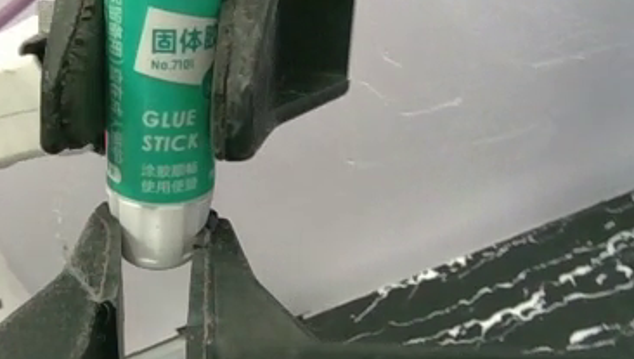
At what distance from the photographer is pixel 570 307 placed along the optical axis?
0.68 meters

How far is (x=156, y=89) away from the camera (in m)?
0.11

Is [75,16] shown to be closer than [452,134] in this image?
Yes

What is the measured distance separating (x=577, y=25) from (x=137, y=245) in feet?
2.25

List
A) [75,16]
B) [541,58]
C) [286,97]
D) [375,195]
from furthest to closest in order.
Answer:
1. [375,195]
2. [541,58]
3. [286,97]
4. [75,16]

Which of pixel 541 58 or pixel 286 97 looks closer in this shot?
pixel 286 97

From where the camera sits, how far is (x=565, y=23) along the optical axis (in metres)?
0.73

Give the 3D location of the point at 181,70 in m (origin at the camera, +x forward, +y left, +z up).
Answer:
(0.111, 0.021, 0.016)

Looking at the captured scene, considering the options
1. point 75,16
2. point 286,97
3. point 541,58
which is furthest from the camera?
point 541,58

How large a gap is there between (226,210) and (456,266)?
23.9 cm

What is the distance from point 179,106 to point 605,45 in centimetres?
70.6

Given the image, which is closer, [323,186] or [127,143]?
[127,143]

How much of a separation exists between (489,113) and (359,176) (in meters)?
0.14

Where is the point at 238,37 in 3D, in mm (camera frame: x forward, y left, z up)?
(112, 12, 21)

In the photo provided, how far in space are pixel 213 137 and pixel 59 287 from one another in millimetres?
31

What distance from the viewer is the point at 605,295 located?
68.0 cm

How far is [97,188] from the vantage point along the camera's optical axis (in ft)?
2.50

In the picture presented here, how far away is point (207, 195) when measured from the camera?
0.13m

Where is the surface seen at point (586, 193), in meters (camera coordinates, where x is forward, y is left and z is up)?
(0.805, -0.267, -0.013)

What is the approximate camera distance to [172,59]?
0.362 feet

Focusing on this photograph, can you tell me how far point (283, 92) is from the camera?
16.4 centimetres

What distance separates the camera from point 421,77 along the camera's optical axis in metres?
0.74

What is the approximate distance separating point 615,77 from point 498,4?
5.64 inches
